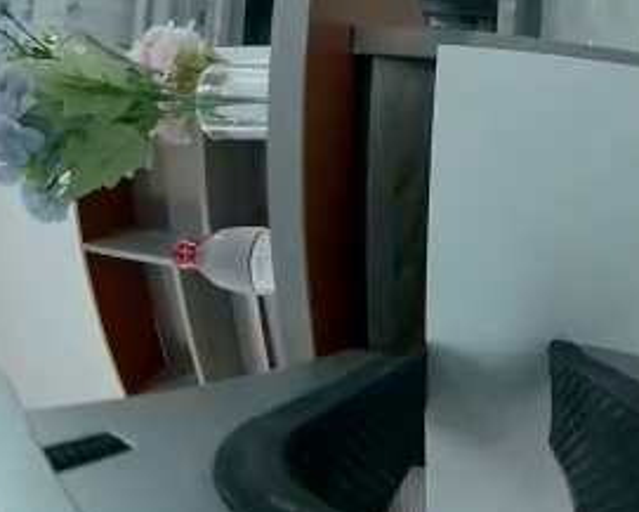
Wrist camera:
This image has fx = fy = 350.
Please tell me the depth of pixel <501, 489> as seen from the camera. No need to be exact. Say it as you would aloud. One hundred twenty-four millimetres.
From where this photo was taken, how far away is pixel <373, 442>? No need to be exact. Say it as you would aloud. Ninety-seven millimetres.
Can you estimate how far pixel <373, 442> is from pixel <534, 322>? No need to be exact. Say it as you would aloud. Fifty-eight millimetres.
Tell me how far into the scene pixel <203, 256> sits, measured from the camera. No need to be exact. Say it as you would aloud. Three hundred eighty-three millimetres.
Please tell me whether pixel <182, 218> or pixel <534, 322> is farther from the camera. Pixel <182, 218>.
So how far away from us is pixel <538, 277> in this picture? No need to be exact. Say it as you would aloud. Ninety-two millimetres.
